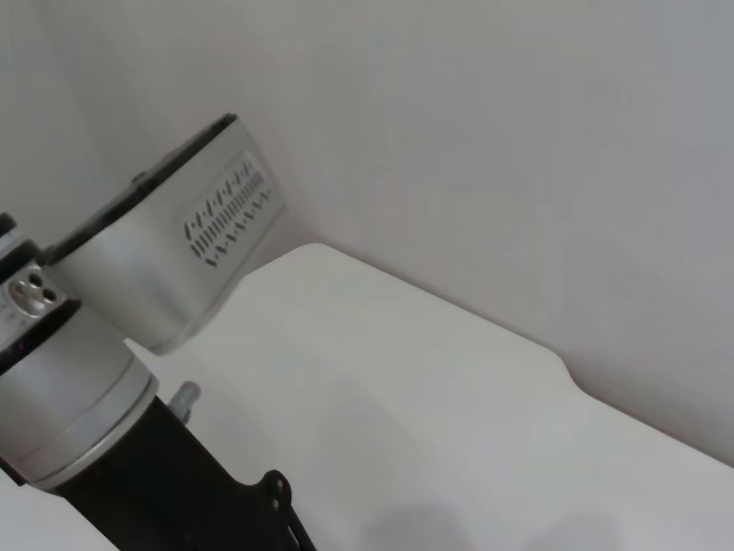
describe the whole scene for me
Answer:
A silver and black robot arm or gripper assembly comes in from the left, with a silver housing that has dark slots on its side. Below it is a plain white surface with a notched edge, and pale grey-white walls fill the background. No loose items are clearly visible on the surface.
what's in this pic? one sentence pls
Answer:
A wrist or gripper camera view of silver and black robot hardware over a bare white surface, with pale walls behind.
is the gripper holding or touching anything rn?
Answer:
Nothing that I can see
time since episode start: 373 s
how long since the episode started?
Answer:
It's been 373 s since the episode started.
Give me the depth of the pale wall located at (516, 150). Give it in cm. Leave out the unit.
Answer:
46.8
How far away does pixel (528, 458) sit from the point where this was shot? Give it in cm. Leave out the unit.
Answer:
45.5
Please tell me whether pixel (329, 235) or the white table located at (459, 436) is farther from the camera.
Answer:
pixel (329, 235)
